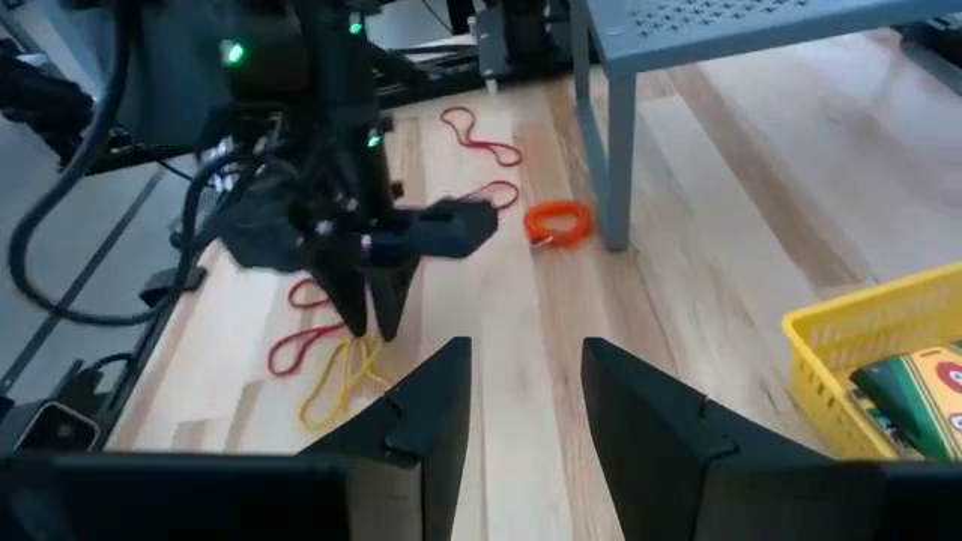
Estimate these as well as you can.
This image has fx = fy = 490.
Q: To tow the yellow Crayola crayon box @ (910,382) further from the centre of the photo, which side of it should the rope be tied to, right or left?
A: Right.
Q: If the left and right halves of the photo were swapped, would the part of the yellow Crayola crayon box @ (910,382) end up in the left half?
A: Yes.
